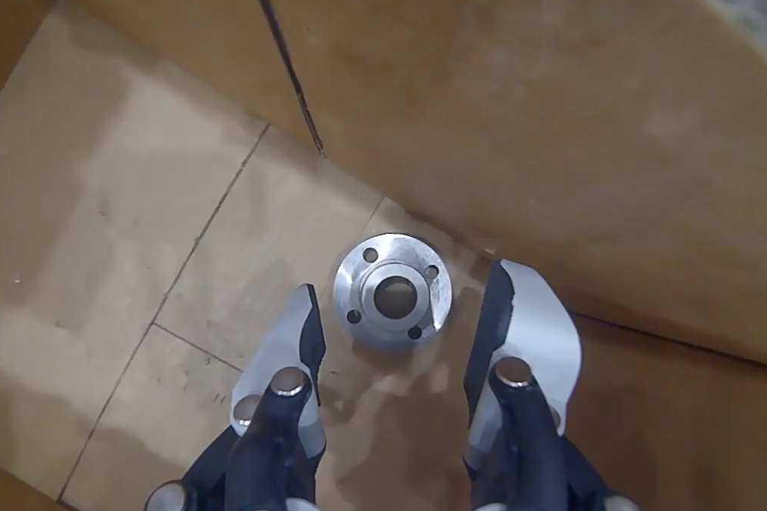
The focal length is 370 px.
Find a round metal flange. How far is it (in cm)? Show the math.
Position in the image: (391, 301)
Edge pixels: (334, 297), (451, 286)
Span in the image = sqrt((451 - 334)^2 + (297 - 286)^2) = 118 px
Actual span: about 5.4 cm
Distance = focal length * actual span / span in the image = 370 * 5.4 / 118 = 16.9 cm
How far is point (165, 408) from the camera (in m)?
0.176
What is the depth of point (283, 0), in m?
0.066
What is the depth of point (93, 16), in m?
0.150
